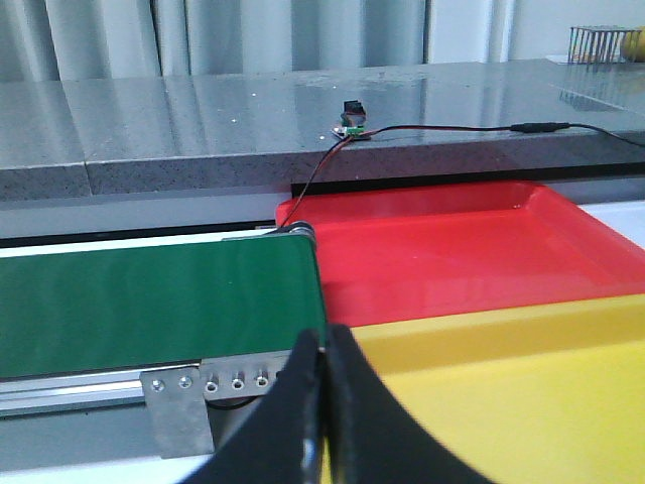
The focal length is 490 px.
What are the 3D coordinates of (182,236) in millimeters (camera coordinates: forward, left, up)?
(591, 162, -7)

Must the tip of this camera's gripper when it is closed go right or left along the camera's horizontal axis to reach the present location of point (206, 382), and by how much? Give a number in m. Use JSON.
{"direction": "left", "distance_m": 0.069}

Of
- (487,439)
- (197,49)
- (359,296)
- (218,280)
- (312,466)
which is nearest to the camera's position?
(312,466)

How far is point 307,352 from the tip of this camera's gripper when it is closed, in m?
0.019

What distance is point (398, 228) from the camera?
581mm

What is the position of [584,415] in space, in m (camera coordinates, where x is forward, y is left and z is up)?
(0.327, -0.173, -0.121)

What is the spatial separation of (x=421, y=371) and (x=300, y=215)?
27.1cm

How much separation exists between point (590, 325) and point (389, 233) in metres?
0.239

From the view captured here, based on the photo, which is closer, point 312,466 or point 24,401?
point 312,466

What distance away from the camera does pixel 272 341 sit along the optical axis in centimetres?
30.0

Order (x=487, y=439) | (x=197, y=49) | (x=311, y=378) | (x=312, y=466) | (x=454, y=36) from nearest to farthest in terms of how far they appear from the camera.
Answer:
(x=312, y=466) → (x=311, y=378) → (x=487, y=439) → (x=197, y=49) → (x=454, y=36)

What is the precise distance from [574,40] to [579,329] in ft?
3.164

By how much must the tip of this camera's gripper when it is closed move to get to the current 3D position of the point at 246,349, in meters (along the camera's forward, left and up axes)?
(0.177, 0.046, -0.038)

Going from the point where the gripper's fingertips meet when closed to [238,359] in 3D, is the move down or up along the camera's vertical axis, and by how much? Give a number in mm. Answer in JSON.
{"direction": "down", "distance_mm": 42}

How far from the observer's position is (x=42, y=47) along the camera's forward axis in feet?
3.512

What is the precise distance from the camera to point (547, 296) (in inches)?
17.67

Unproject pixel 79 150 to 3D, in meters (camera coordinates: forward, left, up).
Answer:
(0.580, 0.279, 0.092)

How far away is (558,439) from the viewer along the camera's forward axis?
0.311m

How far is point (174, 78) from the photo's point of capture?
3.448 ft

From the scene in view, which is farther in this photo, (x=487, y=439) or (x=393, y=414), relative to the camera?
(x=487, y=439)

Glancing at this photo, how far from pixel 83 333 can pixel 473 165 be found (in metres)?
0.444

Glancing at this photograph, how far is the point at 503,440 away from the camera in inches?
12.28

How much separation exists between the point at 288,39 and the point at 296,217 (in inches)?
26.43

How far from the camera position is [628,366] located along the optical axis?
365 millimetres

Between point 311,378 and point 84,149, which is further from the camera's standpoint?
point 84,149

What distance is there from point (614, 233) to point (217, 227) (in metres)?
0.428

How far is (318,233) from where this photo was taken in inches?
22.78
